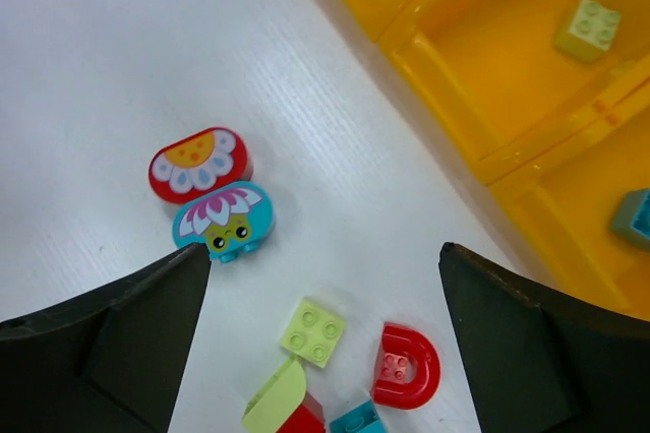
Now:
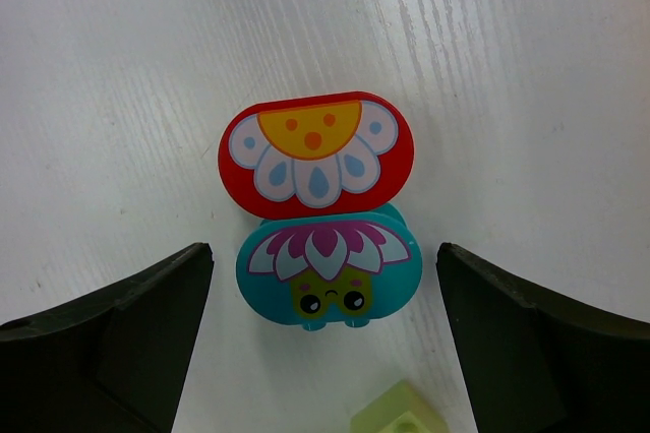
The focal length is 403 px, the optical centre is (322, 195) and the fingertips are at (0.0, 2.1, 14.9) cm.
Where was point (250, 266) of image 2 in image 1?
[180, 232]
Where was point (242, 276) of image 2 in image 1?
[177, 239]
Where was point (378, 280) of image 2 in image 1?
[250, 216]
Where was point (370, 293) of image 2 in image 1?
[248, 224]
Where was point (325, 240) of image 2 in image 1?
[216, 204]
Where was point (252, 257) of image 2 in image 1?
[180, 227]
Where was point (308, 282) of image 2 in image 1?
[214, 230]
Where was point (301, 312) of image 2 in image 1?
[215, 249]
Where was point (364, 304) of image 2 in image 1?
[247, 232]
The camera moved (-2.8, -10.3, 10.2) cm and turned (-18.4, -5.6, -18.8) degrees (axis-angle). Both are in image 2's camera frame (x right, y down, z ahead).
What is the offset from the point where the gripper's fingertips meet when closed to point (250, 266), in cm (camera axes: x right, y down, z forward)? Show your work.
Match in image 1: (180, 232)
Lens distortion: small
With the camera's turn undone = (180, 232) rotated by (18.4, 5.6, 18.8) degrees = (235, 61)
Parallax in y = 61 − 266 = -205 px
Pixels from centre = 61 − 195 = -134 px
Depth = (focal length × move down − pixels from centre × move ahead) ÷ parallax = (403 × (-10.3) − (-134) × 10.2) ÷ (-205) = (-4150.9 − (-1366.8)) ÷ (-205) = -2784.1 ÷ (-205) = 13.6 cm
Right of the camera = (x − centre x) × depth ÷ focal length = (250 − 322) × 13.6 ÷ 403 = -2.4 cm
Down from the camera = (y − centre y) × depth ÷ focal length = (266 − 195) × 13.6 ÷ 403 = 2.4 cm
From the fingertips = (right, down, depth) − fingertips = (-2.4, 2.4, 13.6) − (0.0, 2.1, 14.9) = (-2.4, 0.3, -1.3) cm
Between the fingers? maybe
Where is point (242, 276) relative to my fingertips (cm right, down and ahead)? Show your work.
Match in image 1: (177, 239)
Lens distortion: small
With the camera's turn undone = (177, 239) rotated by (18.4, 5.6, 18.8) degrees = (230, 67)
Parallax in y = 67 − 276 = -209 px
Pixels from centre = 67 − 195 = -128 px
Depth = (focal length × move down − pixels from centre × move ahead) ÷ parallax = (403 × (-10.3) − (-128) × 10.2) ÷ (-209) = (-4150.9 − (-1305.6)) ÷ (-209) = -2845.3 ÷ (-209) = 13.6 cm
Right of the camera = (x − centre x) × depth ÷ focal length = (242 − 322) × 13.6 ÷ 403 = -2.7 cm
Down from the camera = (y − centre y) × depth ÷ focal length = (276 − 195) × 13.6 ÷ 403 = 2.7 cm
From the fingertips = (right, down, depth) − fingertips = (-2.7, 2.7, 13.6) − (0.0, 2.1, 14.9) = (-2.7, 0.6, -1.3) cm
Between the fingers? maybe
